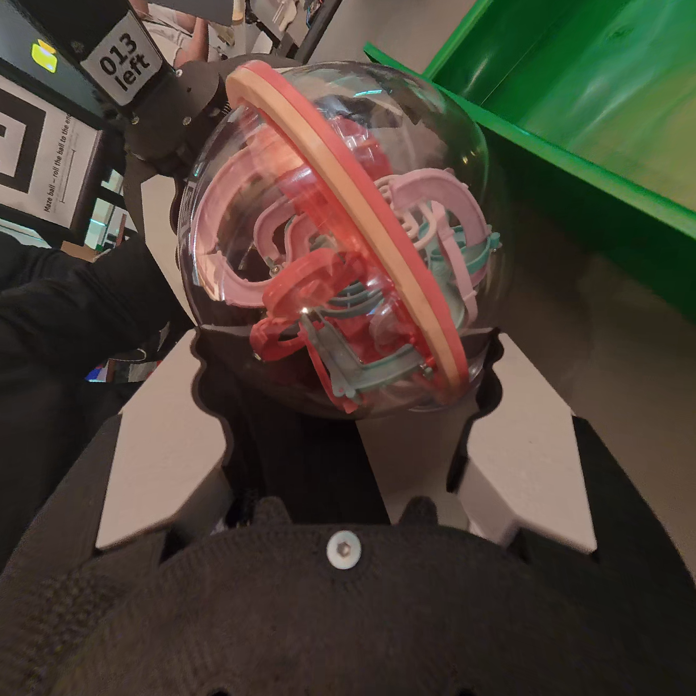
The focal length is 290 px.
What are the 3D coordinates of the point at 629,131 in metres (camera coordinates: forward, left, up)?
(0.162, -0.156, 0.120)

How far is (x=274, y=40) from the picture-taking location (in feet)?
2.517

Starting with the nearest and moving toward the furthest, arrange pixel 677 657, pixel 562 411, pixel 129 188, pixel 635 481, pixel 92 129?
pixel 677 657 → pixel 562 411 → pixel 635 481 → pixel 129 188 → pixel 92 129

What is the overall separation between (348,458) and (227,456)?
21.4 centimetres

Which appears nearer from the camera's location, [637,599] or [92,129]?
[637,599]

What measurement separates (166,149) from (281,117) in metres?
0.139

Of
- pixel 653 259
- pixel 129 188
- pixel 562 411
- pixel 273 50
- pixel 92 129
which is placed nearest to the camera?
pixel 562 411

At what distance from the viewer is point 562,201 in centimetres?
13.2

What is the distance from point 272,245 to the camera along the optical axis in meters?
0.095

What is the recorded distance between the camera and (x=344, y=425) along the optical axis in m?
0.281

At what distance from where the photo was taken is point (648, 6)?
170 mm

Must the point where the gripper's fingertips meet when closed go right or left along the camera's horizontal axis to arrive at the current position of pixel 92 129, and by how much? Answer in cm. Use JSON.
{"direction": "left", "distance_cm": 48.6}

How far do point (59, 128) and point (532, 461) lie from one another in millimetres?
838

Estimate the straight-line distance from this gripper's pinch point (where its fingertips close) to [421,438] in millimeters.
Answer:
111

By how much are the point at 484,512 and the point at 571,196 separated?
120 mm

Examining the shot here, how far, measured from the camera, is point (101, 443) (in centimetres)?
7.2

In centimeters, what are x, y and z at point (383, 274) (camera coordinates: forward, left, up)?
(8.4, -1.0, 2.1)

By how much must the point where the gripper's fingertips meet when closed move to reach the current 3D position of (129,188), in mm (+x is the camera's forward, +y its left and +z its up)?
(27, 134, 83)

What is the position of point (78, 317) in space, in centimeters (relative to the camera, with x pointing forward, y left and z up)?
(34.3, 31.7, 3.6)

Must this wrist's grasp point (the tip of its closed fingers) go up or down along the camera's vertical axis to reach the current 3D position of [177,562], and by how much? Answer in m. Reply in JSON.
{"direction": "down", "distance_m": 0.050}

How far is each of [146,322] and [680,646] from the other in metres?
0.485

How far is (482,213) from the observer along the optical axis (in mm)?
101

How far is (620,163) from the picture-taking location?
16.2cm

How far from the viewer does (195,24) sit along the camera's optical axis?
1.268 meters

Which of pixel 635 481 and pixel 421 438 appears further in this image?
pixel 421 438

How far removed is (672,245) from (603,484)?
69 mm

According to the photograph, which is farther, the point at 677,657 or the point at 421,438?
the point at 421,438
